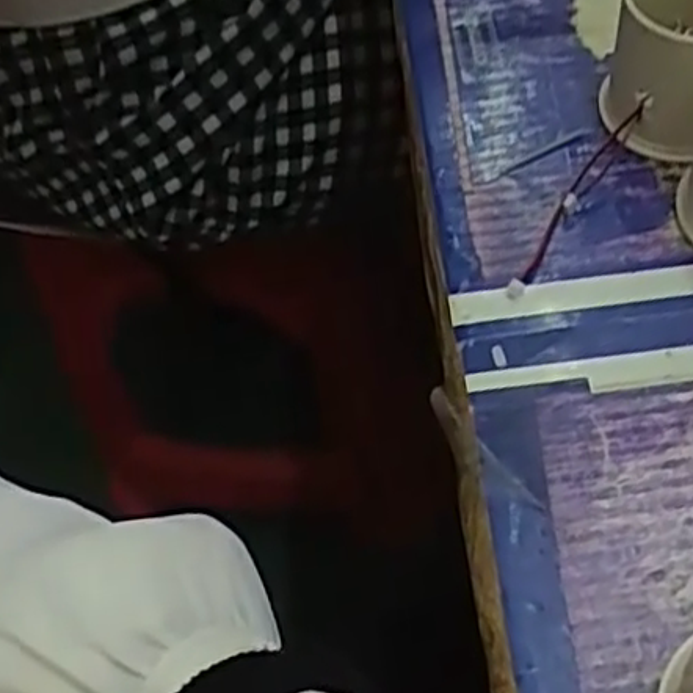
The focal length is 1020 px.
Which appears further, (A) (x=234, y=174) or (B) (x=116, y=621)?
(A) (x=234, y=174)

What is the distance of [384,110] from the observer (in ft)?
1.962

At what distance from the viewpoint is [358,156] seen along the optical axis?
0.612m

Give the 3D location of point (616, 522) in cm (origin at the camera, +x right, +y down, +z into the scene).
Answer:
(7.7, 5.0, 28.1)

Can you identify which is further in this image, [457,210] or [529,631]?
[457,210]

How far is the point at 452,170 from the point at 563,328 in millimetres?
79

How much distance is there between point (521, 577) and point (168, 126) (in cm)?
37.8

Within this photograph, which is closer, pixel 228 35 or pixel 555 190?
pixel 555 190

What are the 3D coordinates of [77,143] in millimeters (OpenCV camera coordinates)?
(-148, -112, 593)

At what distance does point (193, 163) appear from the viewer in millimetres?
590

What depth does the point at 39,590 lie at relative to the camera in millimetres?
266

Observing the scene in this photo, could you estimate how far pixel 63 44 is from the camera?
569mm

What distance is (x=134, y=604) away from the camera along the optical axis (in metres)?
0.262

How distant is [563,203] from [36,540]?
0.200 metres

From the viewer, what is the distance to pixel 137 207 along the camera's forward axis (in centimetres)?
60.5

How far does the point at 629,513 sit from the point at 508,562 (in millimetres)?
38

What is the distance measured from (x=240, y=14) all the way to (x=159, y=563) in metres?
0.374

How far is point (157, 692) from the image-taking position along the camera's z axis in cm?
24.3

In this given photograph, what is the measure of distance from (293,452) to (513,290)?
0.698 metres

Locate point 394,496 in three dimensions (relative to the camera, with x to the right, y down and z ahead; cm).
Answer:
(4.9, 15.3, 103.3)

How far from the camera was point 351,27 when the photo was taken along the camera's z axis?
23.28 inches

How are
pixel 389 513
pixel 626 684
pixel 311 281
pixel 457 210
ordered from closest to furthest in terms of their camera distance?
pixel 626 684 < pixel 457 210 < pixel 311 281 < pixel 389 513

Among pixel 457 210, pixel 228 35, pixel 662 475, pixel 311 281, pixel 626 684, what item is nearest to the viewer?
pixel 626 684
